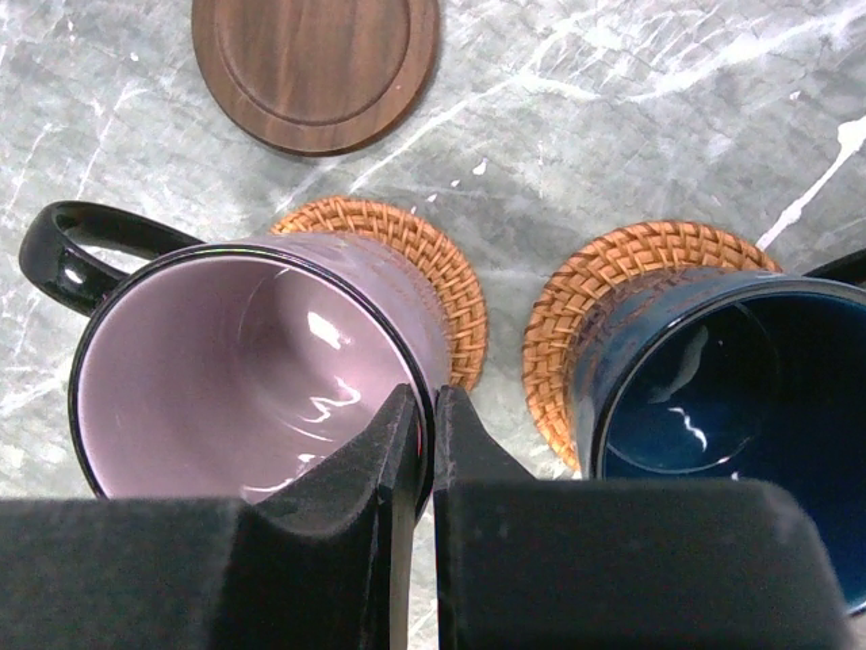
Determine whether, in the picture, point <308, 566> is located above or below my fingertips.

below

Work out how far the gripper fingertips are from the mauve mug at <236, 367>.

3.0 in

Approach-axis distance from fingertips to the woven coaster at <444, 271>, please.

3.0 in

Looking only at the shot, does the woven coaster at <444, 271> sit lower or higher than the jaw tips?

higher

